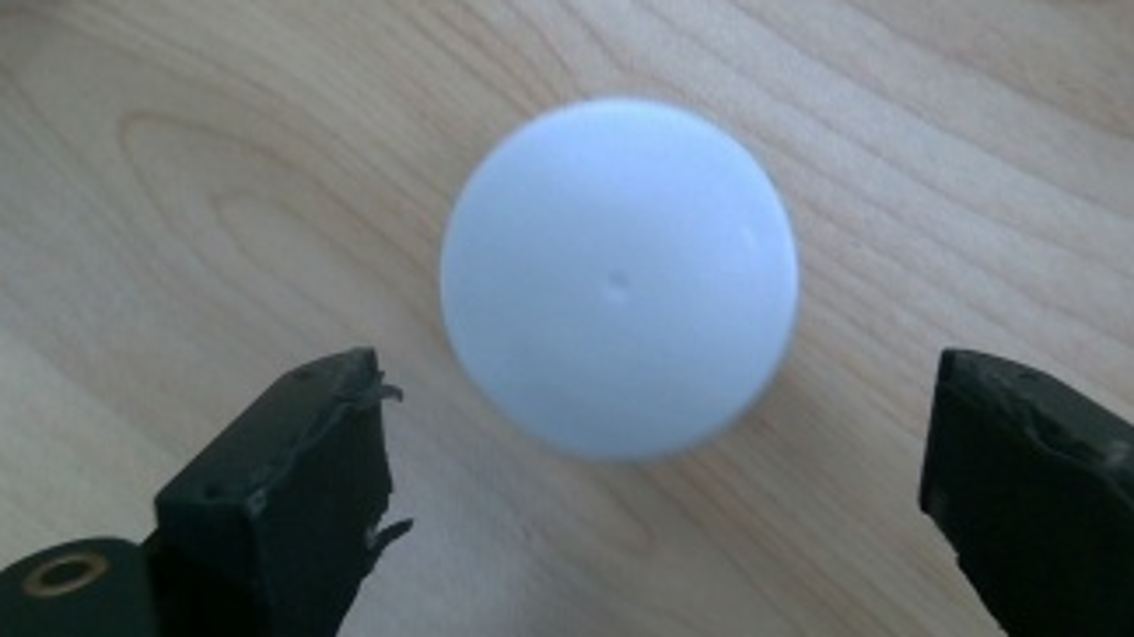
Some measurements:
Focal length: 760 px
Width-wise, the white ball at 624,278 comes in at 0.04 m.
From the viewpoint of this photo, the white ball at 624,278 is 0.08 m away.
